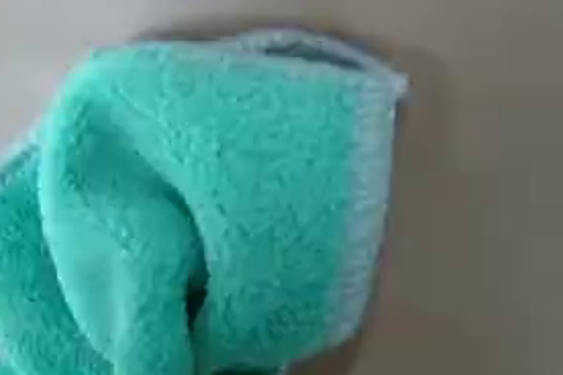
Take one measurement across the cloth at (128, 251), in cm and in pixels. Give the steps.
Physical span ≈ 6.2 cm
Edges: (2, 160), (286, 365)
Span in the image = √((286 − 2)² + (365 − 160)²) = 350 px
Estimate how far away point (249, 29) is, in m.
0.143
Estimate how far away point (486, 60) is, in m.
0.133
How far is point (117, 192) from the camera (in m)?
0.127
